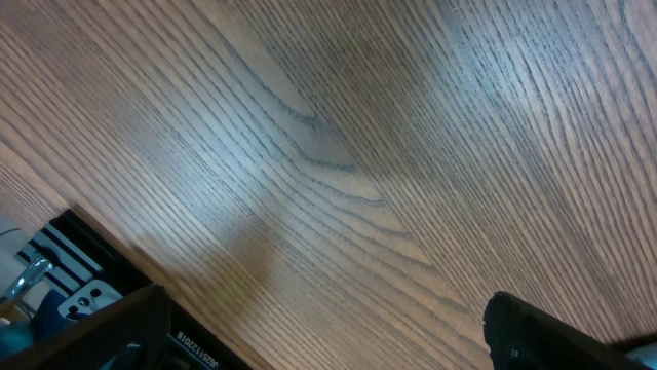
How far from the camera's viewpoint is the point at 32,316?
28.5cm

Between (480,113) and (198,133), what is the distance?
17.1 centimetres

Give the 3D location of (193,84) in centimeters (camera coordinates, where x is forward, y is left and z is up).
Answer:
(20.0, 8.2, 6.1)

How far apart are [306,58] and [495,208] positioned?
0.478 feet

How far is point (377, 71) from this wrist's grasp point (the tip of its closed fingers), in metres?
0.132

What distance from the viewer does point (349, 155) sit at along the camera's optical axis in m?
0.206

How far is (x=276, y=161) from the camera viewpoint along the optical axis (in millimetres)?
215

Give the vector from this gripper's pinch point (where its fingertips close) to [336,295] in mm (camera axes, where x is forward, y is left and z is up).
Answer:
(164, -6, -52)

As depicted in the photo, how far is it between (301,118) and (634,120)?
180 millimetres

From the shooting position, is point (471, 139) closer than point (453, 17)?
No

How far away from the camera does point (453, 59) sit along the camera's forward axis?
6.85 inches

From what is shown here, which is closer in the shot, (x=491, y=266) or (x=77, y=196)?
(x=491, y=266)

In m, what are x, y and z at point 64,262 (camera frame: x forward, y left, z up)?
(0.255, 0.206, -0.059)

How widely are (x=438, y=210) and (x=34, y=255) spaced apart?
0.302 metres

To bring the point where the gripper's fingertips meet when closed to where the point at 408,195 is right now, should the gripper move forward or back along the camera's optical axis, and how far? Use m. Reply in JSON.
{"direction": "forward", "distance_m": 0.117}

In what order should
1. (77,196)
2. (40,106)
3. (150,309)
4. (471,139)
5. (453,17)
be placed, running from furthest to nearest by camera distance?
1. (77,196)
2. (40,106)
3. (471,139)
4. (453,17)
5. (150,309)

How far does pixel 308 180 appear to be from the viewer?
21.8 cm

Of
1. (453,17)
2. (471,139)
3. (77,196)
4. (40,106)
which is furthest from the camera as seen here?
(77,196)

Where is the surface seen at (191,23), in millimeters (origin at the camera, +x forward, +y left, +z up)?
(185, 77, 91)

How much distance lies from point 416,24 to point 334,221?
129mm

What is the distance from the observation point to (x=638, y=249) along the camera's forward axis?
20.6cm

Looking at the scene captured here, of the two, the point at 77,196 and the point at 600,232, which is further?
the point at 77,196

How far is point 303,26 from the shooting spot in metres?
0.177

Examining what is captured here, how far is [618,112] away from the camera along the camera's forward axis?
17.4cm

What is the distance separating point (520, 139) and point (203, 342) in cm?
29.7

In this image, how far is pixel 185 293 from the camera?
283 millimetres

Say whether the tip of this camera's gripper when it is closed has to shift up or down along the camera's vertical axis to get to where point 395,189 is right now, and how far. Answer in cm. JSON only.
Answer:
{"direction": "up", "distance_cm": 3.1}
